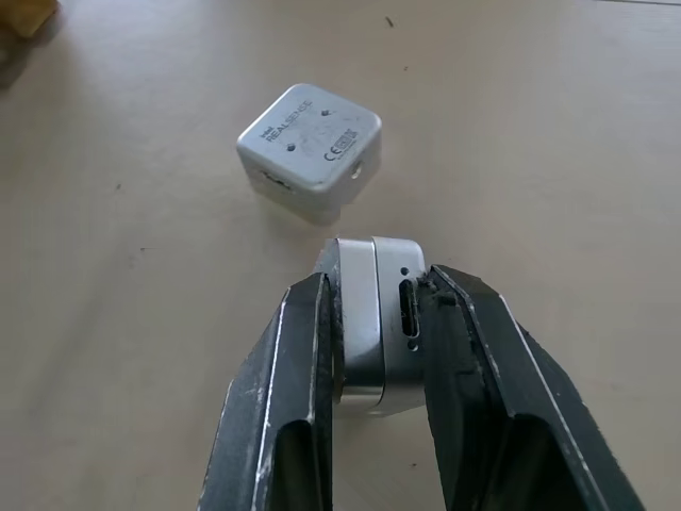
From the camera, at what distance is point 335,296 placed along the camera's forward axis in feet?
0.316

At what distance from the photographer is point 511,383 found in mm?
61

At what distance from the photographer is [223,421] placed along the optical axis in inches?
2.40

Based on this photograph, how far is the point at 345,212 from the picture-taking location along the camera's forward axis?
0.165 m

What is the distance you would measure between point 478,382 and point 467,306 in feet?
0.051

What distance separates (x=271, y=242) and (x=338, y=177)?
3.8 centimetres

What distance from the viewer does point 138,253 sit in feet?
0.532

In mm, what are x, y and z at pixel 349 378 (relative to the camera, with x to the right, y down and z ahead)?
(3, 25, 85)

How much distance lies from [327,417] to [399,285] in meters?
0.042

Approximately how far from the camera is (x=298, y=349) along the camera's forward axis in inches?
2.68

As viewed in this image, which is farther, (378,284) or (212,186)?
(212,186)

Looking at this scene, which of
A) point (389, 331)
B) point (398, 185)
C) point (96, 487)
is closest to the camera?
point (389, 331)

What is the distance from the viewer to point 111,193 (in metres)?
0.177

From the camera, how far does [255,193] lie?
17.4 centimetres

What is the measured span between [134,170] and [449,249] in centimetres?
13.8

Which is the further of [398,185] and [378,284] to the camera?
[398,185]

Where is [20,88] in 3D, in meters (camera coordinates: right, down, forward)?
(-0.162, -0.085, 0.211)

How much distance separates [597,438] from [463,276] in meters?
0.040

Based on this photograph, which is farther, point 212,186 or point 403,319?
point 212,186

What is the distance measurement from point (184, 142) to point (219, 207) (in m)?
0.042

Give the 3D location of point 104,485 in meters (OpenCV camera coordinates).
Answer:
(-0.070, 0.069, 0.124)

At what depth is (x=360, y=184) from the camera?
16.5 cm

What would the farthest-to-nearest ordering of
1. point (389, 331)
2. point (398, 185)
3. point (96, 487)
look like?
point (398, 185) → point (96, 487) → point (389, 331)
